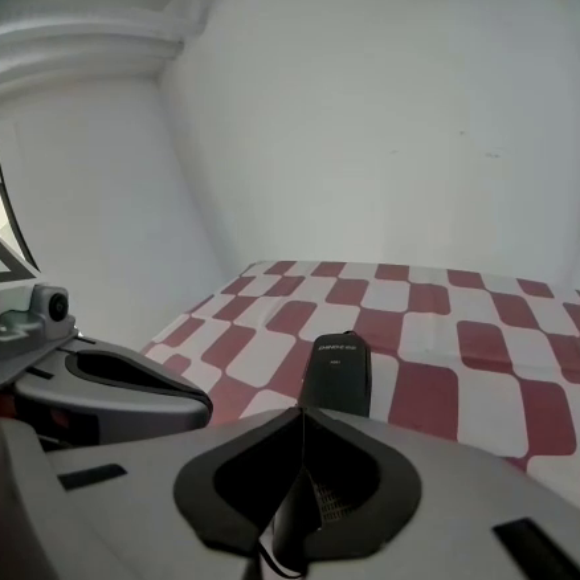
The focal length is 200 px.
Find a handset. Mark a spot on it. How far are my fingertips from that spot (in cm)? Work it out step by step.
Where the fingertips would meet: pixel (291, 402), depth ~ 10.7 cm
Handset: pixel (335, 374), depth ~ 15.2 cm
Ahead = object depth - fingertip depth = 15.2 - 10.7 = 4.5 cm
Right of the fingertips ~ 3.2 cm
Down from the fingertips ~ -0.1 cm
Straight-line distance = sqrt(ahead**2 + right**2 + down**2) = sqrt(4.5**2 + 3.2**2 + (-0.1)**2) = 5.5 cm
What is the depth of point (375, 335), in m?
0.25
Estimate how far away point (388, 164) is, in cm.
67.0
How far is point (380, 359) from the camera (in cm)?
22.2
